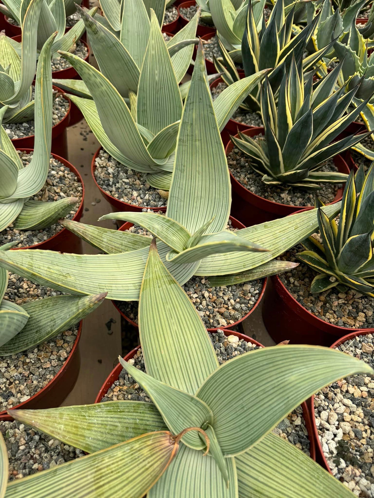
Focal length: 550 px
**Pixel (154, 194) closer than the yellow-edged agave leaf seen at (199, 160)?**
Nope.

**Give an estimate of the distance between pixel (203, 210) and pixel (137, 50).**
29.9 centimetres.

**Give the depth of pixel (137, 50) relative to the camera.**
75.7 centimetres.

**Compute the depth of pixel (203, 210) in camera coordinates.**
58.7 centimetres.

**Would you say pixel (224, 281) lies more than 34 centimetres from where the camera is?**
Yep.

